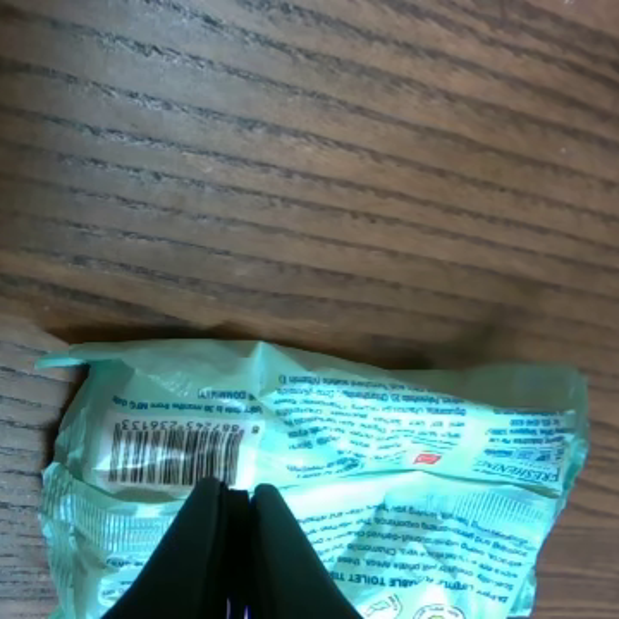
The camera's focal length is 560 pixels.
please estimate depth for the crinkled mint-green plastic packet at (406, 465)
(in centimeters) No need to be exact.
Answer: 12 centimeters
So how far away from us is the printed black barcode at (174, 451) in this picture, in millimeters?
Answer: 105 millimeters
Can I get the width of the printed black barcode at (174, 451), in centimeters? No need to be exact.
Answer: 1 centimeter
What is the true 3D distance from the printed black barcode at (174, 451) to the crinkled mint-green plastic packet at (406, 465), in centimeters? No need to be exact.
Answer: 5 centimeters
